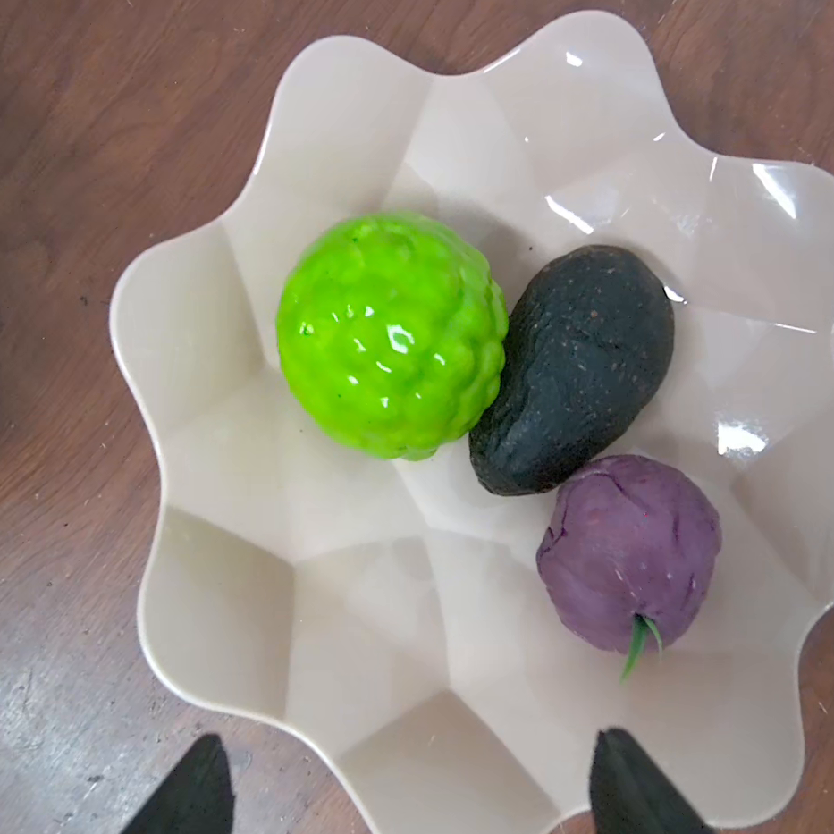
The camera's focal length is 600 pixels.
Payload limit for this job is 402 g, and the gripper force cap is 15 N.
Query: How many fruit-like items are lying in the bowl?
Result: Three items
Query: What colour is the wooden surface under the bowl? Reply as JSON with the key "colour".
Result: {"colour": "brown"}
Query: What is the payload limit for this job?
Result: 402 g
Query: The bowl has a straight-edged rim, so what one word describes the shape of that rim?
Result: Wavy
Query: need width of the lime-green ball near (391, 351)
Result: approx. 7.0 cm
